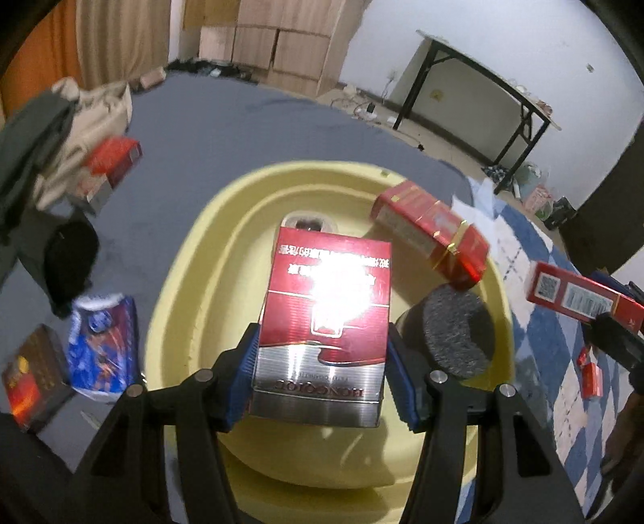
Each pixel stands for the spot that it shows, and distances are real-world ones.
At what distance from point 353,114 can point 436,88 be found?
70.8cm

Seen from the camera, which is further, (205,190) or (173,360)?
(205,190)

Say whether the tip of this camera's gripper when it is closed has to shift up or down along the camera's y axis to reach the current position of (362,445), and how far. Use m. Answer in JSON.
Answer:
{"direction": "down", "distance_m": 0.074}

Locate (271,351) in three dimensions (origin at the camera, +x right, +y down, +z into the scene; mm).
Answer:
(-19, 35, 97)

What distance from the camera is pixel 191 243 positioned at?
5.19 inches

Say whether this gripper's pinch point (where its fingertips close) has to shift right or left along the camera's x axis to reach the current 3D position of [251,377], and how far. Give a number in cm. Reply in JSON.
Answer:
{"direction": "left", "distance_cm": 2.8}

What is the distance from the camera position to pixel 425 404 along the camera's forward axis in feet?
0.216

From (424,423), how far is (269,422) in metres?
0.091

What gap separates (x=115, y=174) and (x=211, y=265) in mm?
153

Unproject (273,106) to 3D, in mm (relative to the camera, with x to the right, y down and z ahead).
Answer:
(-60, -213, 278)

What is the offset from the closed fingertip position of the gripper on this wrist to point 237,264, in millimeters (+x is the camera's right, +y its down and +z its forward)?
(-53, -35, 25)

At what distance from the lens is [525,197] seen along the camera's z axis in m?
1.301

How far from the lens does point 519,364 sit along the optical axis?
173 mm

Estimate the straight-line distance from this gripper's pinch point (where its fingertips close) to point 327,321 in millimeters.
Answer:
31

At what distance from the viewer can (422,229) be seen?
0.144 m

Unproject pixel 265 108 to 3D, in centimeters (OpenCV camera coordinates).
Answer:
(-6.9, -20.5, 27.1)

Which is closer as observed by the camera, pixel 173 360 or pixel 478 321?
pixel 173 360

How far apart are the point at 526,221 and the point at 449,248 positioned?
0.974 feet

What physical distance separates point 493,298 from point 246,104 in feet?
1.173

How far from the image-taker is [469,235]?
0.478ft

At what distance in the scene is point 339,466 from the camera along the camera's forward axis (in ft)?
0.357

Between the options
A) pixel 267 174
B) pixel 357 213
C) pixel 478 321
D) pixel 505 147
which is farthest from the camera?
pixel 505 147

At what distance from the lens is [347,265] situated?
0.112 metres

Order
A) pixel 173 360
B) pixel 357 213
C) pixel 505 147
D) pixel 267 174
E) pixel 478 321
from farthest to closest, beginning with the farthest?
1. pixel 505 147
2. pixel 357 213
3. pixel 267 174
4. pixel 478 321
5. pixel 173 360

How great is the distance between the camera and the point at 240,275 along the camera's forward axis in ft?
0.514

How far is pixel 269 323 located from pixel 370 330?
43 millimetres

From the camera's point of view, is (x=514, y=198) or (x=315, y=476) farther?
(x=514, y=198)
